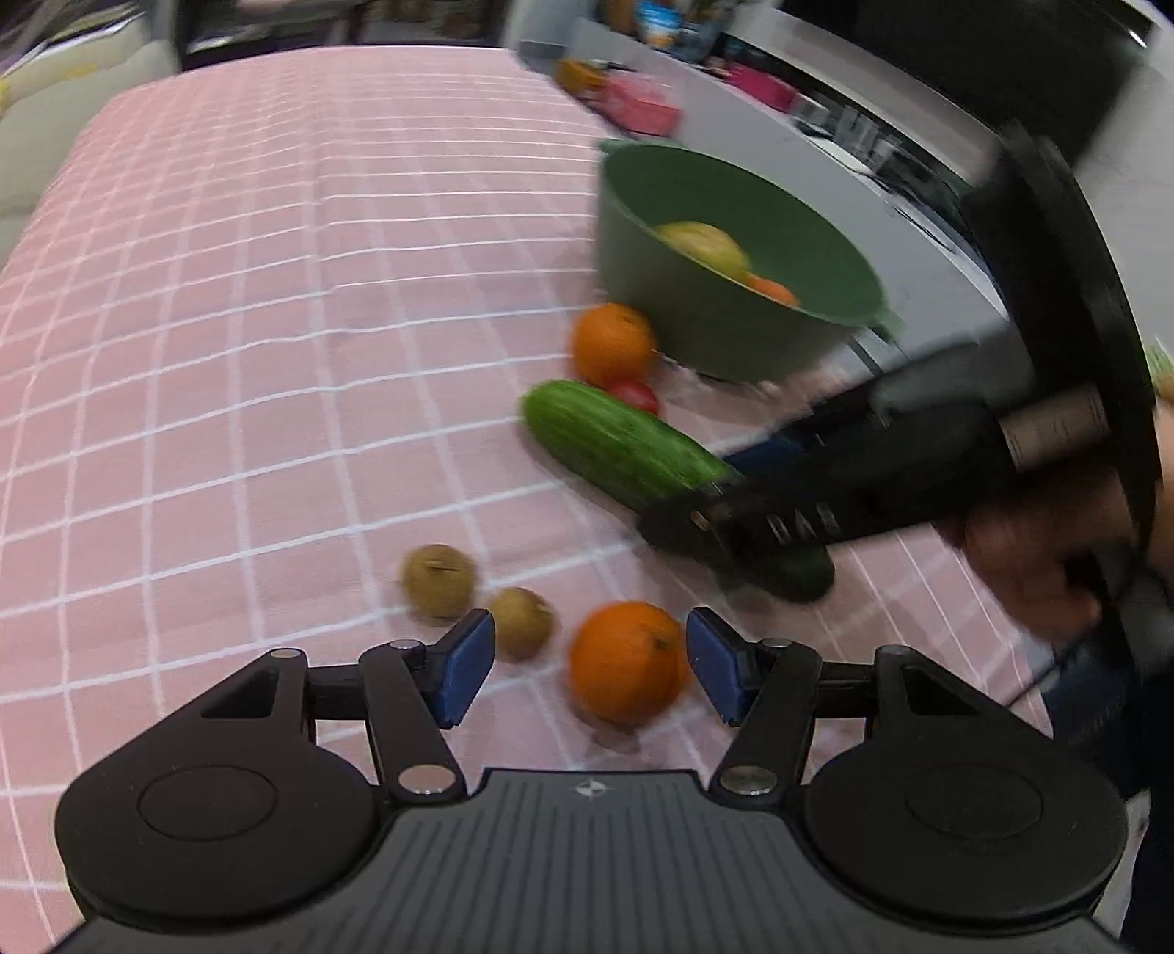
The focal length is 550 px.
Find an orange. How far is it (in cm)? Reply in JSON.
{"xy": [629, 667], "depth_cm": 17.5}
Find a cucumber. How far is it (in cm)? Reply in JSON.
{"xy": [621, 448], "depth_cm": 22.5}
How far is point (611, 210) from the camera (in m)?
0.258
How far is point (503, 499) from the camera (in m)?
0.235
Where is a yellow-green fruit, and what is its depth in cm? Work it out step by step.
Location: (438, 577)
Endpoints: (401, 574), (474, 588)
Apparent span = sqrt((474 - 401)**2 + (588 - 574)**2) = 74 px
Physical span ~ 2.6 cm
Distance from the camera = focal length * physical span / apparent span = 550 * 2.6 / 74 = 19.3 cm
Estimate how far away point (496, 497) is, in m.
0.234
